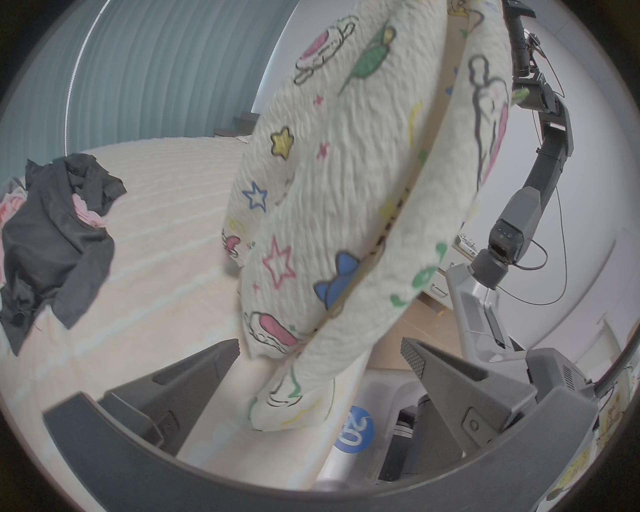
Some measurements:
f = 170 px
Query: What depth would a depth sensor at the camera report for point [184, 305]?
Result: about 6.6 inches
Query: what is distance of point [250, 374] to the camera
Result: about 5.6 inches
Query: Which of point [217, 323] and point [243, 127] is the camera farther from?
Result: point [243, 127]
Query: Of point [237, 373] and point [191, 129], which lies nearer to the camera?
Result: point [237, 373]
